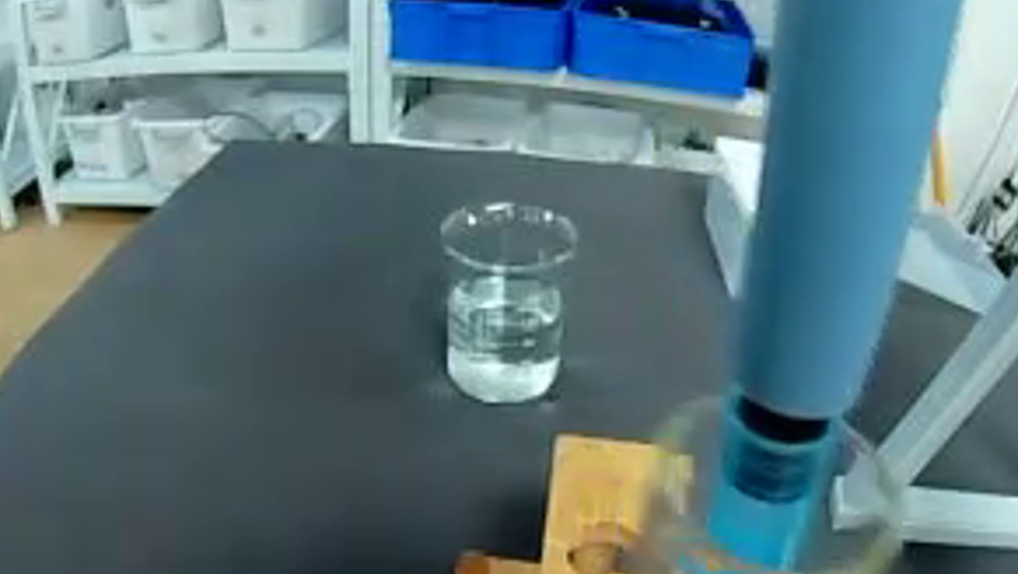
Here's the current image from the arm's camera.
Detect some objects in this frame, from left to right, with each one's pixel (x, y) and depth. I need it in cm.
1. white storage bin: [103, 145]; 183.7 cm
2. white metal shelf: [729, 113]; 207.2 cm

